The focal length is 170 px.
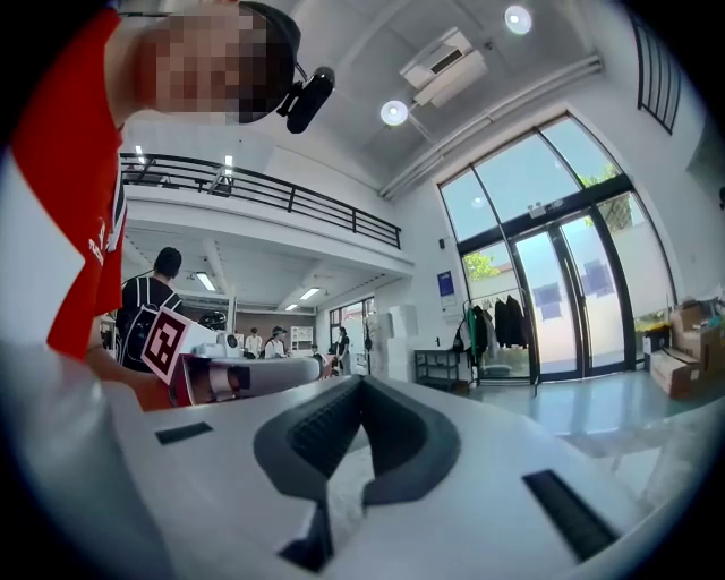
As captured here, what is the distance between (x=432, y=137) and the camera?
9.726ft

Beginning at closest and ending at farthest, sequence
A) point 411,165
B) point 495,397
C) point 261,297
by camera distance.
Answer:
point 495,397, point 411,165, point 261,297

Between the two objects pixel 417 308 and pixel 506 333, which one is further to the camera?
pixel 417 308

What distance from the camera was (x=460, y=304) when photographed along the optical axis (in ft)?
9.040

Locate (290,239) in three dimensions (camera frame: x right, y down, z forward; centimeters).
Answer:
(-109.2, -75.0, 234.5)

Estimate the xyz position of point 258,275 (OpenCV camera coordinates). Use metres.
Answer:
(-2.529, -0.353, 3.700)

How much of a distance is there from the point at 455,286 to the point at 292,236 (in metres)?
2.840

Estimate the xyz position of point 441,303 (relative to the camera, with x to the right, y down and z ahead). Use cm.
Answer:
(142.8, 23.2, 305.8)

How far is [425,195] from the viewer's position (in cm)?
360.9

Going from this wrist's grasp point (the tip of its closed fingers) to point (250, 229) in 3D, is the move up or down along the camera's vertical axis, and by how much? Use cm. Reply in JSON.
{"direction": "up", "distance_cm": 90.3}

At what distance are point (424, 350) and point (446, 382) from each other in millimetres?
674

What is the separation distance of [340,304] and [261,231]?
4.020 meters

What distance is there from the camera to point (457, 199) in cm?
325.7

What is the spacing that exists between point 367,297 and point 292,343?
3.508 metres

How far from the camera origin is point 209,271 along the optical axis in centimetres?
299.2

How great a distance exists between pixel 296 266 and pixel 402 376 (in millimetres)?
3095

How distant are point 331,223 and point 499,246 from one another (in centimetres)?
308.2

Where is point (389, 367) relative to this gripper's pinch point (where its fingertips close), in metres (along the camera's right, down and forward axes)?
(0.504, 1.541, 3.251)

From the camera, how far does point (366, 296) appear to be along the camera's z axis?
4868 millimetres

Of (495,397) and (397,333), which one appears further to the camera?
(397,333)

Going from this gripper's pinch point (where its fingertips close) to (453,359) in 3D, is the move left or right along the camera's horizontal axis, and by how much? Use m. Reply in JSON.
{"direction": "right", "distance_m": 1.523}

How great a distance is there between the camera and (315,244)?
8.376ft

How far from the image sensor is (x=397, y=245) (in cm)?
397.7

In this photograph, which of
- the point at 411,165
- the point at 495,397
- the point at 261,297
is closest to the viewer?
the point at 495,397

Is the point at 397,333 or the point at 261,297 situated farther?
the point at 261,297

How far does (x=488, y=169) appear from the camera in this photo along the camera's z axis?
8.768 feet

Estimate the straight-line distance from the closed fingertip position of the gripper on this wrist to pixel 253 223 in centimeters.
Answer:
270.6
